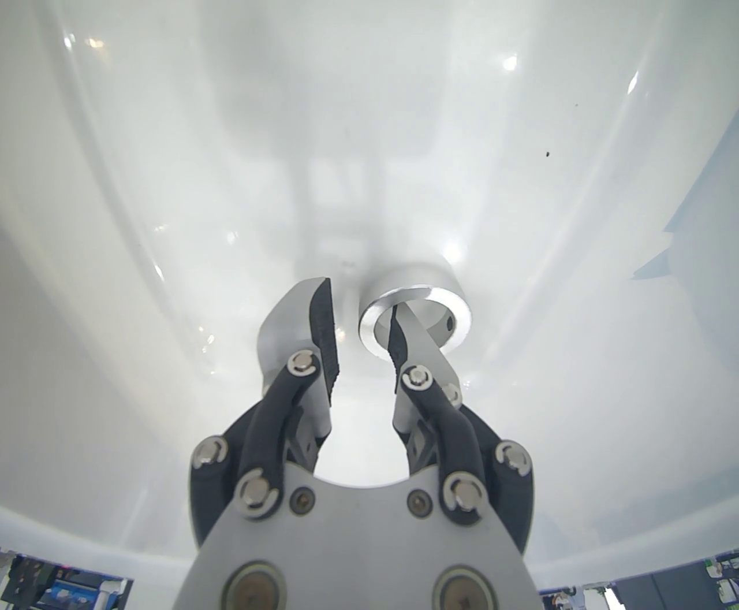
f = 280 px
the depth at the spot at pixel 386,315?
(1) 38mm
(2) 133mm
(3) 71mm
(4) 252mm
(2) 133mm
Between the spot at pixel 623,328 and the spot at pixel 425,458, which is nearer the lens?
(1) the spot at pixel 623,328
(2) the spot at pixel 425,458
(2) the spot at pixel 425,458
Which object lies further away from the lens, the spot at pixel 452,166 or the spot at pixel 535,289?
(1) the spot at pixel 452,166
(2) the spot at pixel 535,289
(2) the spot at pixel 535,289
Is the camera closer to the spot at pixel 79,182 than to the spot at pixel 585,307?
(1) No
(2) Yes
(2) Yes
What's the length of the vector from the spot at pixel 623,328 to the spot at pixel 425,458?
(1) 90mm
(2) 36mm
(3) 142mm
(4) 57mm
(3) 142mm
